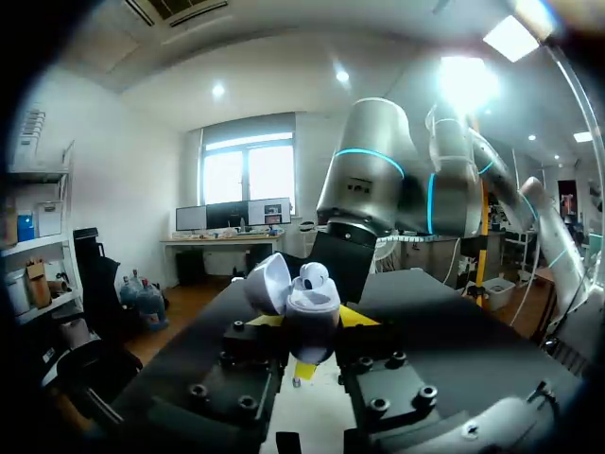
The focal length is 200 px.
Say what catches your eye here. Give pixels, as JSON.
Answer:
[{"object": "case", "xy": [304, 305]}]

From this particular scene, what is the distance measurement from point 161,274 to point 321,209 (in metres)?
2.965

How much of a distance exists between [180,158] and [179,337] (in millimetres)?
3345

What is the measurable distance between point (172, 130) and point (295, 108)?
2022 mm

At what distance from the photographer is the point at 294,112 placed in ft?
8.781

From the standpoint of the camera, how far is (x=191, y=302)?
196.6cm

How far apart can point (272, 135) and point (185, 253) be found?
90.50 inches

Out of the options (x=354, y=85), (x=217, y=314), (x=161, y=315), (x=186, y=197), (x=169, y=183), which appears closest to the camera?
(x=217, y=314)

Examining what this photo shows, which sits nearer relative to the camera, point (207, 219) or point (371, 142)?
point (371, 142)

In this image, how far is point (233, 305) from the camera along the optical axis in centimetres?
46.2

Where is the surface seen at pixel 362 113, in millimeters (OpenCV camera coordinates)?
(67, -155, 221)

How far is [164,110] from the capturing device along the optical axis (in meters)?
1.808

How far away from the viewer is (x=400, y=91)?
2007 millimetres

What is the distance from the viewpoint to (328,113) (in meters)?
2.690

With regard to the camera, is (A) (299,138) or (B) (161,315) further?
(A) (299,138)

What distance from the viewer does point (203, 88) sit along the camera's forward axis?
5.566ft

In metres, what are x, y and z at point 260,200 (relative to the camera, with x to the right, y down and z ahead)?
(-0.669, -0.412, 2.533)

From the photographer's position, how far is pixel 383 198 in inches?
7.65
